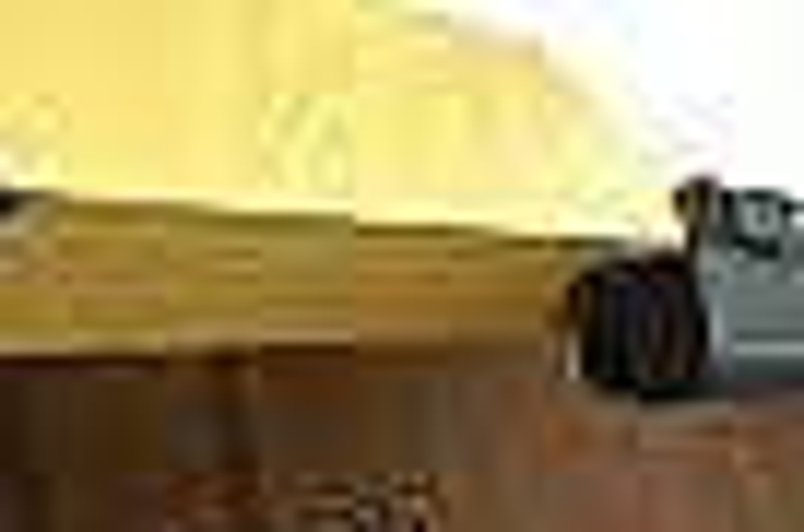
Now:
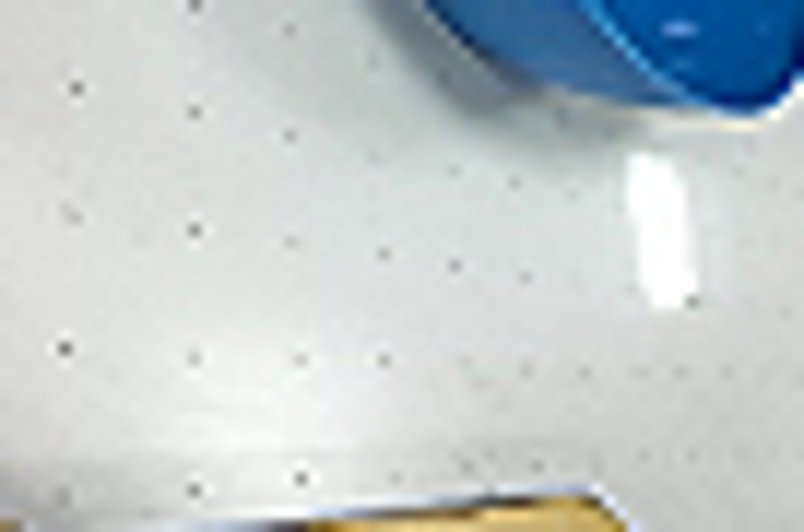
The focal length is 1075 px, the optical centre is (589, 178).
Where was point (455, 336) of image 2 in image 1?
out of view
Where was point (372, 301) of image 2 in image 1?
out of view
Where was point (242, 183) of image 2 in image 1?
out of view
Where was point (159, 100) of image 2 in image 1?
out of view
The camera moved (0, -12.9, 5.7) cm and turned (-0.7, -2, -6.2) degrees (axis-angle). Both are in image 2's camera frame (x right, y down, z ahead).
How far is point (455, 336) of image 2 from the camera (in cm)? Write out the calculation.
In image 1: out of view, so can't triangulate
Depth by eye ≈ 27.5 cm
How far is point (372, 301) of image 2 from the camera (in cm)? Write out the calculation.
In image 1: out of view, so can't triangulate
Depth by eye ≈ 25.7 cm
